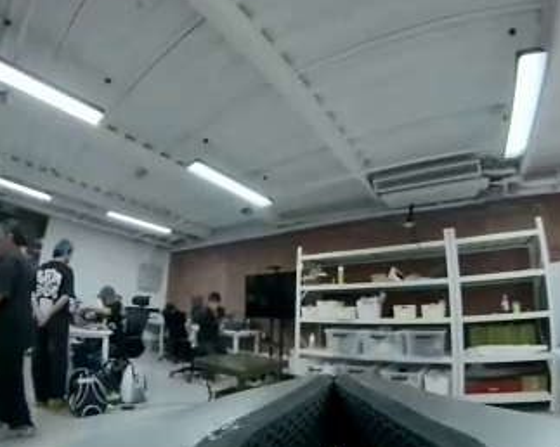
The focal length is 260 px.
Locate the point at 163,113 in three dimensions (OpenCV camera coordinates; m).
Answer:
(-1.185, -1.109, 2.559)

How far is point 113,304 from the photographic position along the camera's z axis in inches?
118.16

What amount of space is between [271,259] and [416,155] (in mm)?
3047

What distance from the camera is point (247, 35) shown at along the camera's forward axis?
1571 millimetres

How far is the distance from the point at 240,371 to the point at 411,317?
187.5cm

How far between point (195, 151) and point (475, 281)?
3.60m

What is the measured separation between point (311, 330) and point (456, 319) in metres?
1.94

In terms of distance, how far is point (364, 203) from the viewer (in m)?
3.99

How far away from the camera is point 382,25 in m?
1.49

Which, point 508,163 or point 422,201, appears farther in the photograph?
point 422,201

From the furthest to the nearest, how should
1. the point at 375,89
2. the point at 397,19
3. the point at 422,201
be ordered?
the point at 422,201, the point at 375,89, the point at 397,19

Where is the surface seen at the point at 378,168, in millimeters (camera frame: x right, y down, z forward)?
(1136, -658, 2920)

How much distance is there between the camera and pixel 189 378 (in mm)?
3528

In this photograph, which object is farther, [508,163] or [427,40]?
[508,163]

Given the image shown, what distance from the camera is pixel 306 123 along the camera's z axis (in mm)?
2603

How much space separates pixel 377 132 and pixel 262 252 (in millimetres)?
3156

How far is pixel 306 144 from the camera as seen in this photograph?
115.21 inches

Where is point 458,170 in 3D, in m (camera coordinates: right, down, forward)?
(1.984, -0.644, 2.546)

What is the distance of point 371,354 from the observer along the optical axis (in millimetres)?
2578

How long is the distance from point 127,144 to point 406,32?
3.10 metres

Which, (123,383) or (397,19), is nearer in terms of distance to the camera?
(397,19)

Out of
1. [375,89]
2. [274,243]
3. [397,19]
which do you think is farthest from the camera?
[274,243]

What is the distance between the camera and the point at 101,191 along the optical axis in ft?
14.38
